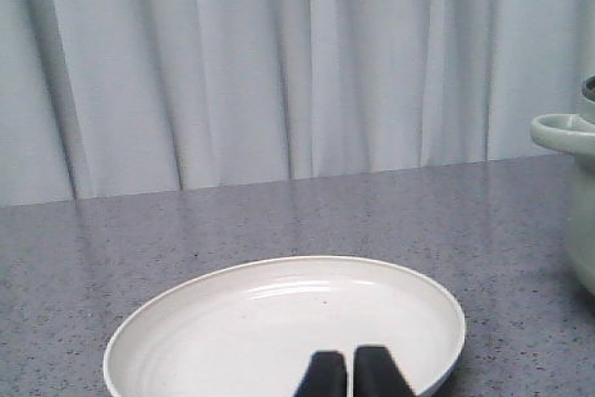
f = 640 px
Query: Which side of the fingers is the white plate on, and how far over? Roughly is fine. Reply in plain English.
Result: I'd say 3in to the left.
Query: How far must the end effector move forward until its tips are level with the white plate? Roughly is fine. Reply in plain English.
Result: Approximately 8in.
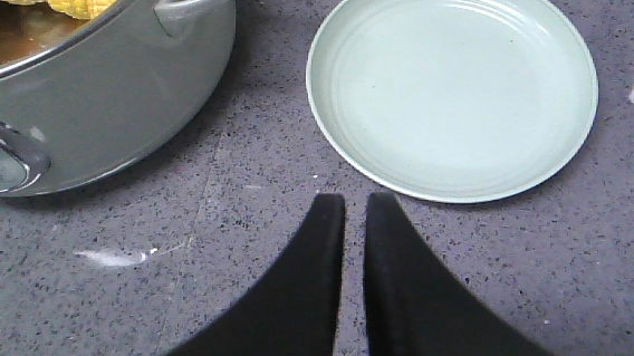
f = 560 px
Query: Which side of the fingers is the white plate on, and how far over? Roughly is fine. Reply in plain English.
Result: I'd say 3in to the right.
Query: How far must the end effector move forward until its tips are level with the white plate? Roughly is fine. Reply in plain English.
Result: Approximately 11in.
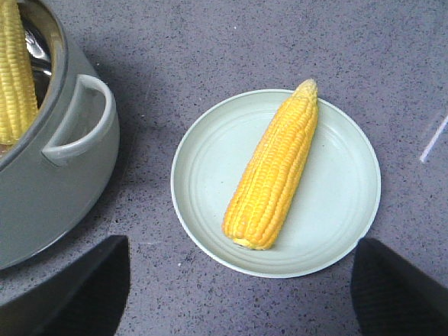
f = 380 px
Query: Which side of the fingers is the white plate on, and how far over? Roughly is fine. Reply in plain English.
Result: I'd say 4in to the right.
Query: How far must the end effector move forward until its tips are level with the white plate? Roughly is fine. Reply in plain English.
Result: Approximately 9in.
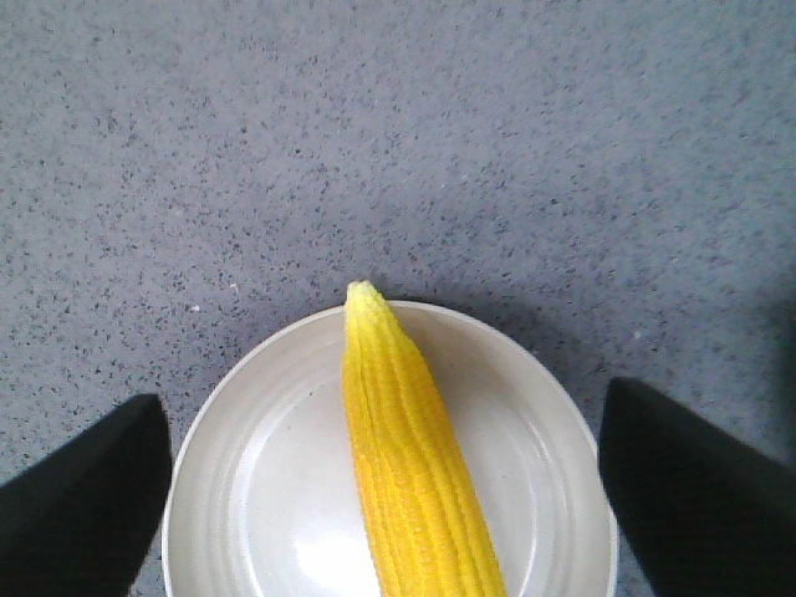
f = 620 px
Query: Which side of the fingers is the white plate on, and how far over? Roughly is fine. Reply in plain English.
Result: I'd say 2in to the left.
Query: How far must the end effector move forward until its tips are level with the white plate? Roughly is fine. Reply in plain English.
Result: Approximately 5in.
